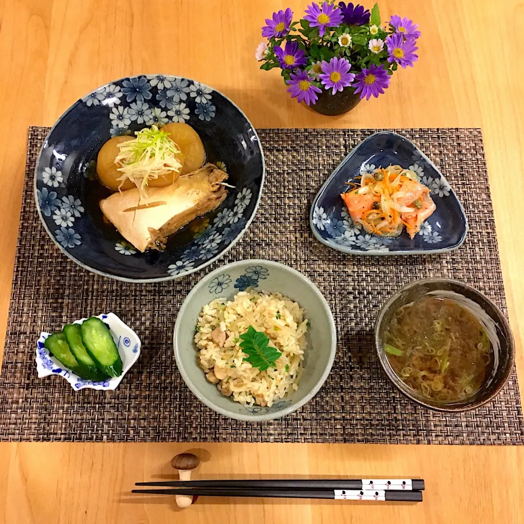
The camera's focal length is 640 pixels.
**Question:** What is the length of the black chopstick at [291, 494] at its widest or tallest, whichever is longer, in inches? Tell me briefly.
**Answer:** Somewhere around 8.5 inches.

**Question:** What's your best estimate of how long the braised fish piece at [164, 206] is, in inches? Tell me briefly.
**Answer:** Maybe 3.8 inches.

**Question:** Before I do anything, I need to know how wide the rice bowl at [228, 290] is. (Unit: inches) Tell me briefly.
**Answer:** About 4.6 inches, judging by the image.

